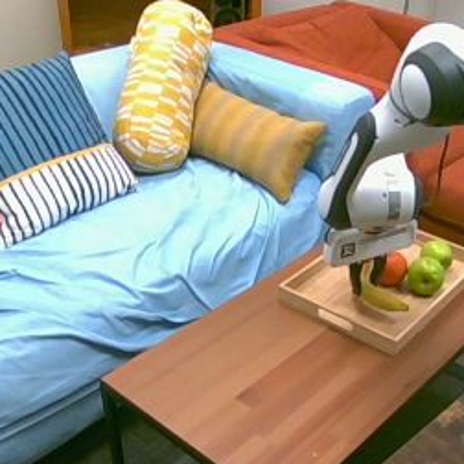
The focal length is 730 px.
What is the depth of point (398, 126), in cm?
107.7
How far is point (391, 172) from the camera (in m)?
1.26
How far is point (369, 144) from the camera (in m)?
1.11
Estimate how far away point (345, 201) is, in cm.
121.3
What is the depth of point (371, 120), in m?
1.11
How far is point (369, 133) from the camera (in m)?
1.11
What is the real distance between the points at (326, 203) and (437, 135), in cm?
24.5
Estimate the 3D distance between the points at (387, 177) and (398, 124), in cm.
18.6
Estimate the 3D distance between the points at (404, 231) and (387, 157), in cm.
34.9
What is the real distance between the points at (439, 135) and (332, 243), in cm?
36.6
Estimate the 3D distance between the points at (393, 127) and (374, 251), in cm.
39.3
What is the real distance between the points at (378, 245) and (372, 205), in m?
0.21
